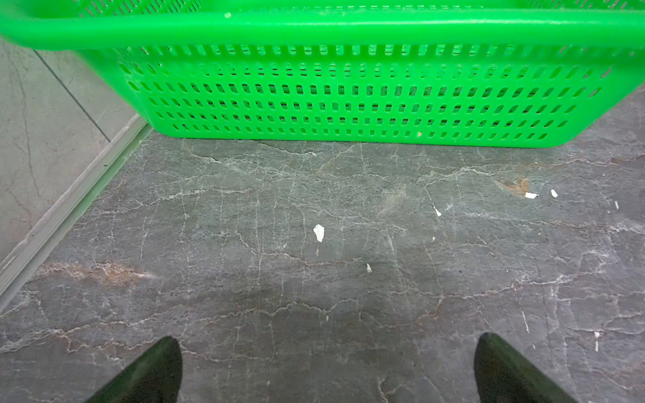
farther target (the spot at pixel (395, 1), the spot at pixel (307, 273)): The spot at pixel (395, 1).
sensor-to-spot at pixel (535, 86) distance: 0.14 m.
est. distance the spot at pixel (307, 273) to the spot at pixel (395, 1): 0.28 m.
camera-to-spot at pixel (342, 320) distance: 0.15 m.
